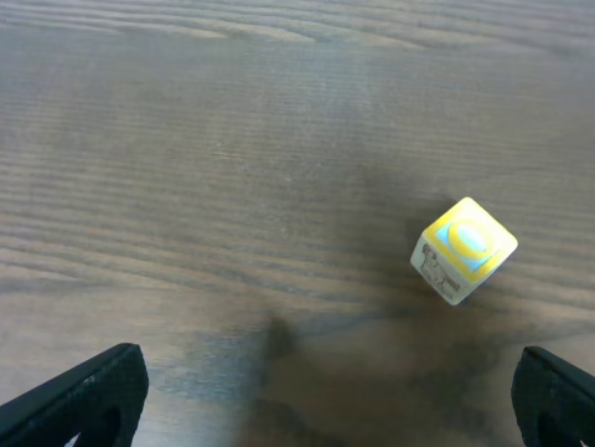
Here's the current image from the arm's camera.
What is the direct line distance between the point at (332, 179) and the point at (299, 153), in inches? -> about 1.0 in
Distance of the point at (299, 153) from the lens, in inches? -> about 9.0 in
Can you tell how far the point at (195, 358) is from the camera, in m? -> about 0.180 m
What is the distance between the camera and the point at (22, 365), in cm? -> about 18.4 cm
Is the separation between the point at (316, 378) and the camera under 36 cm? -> yep
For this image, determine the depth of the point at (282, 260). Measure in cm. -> about 19.9 cm
